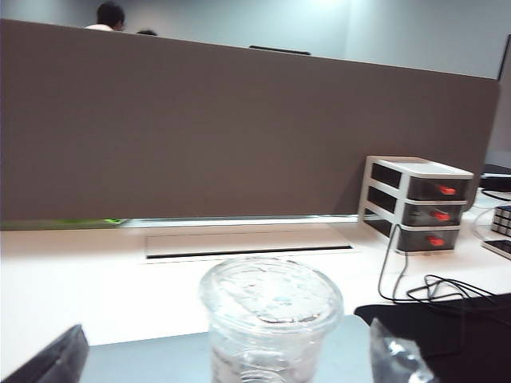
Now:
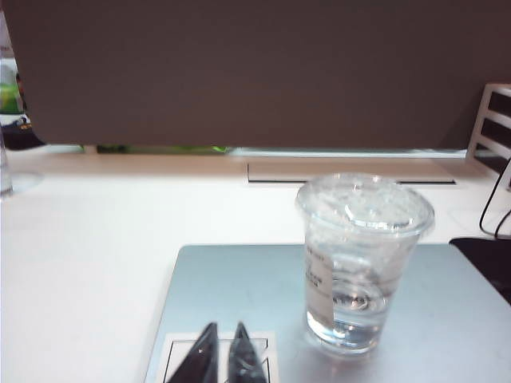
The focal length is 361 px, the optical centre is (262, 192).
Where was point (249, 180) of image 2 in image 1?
[147, 256]
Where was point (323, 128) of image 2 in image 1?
[226, 197]
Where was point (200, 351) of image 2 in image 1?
on the gripper
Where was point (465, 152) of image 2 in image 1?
[356, 216]
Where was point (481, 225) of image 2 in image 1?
[379, 290]
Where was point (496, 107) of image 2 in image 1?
[377, 176]
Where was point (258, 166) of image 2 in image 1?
[157, 239]
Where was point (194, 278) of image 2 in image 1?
out of view
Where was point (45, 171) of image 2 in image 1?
out of view
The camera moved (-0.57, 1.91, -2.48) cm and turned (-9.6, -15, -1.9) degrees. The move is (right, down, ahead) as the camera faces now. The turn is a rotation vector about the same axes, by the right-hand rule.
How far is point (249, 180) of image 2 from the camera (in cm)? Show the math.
Same point in image 1: (147, 256)
Lens distortion: small
Corrected for the turn = (147, 256) rotated by (9.6, 15, 1.9) degrees = (245, 191)
Shift in y = 191 − 180 = 11 px
Pixels from centre = 191 − 192 = -1 px
Depth = (focal length × move down − pixels from centre × move ahead) ÷ shift = (361 × 1.91 − (-1) × (-2.48)) ÷ 11 = (689.51 − 2.48) ÷ 11 = 687.03 ÷ 11 = 62.5 cm
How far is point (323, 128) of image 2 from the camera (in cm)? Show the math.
Same point in image 1: (226, 197)
Lens distortion: small
Corrected for the turn = (226, 197) rotated by (9.6, 15, 1.9) degrees = (322, 136)
Shift in y = 136 − 128 = 8 px, too small to triangulate
Depth ≈ 72.1 cm
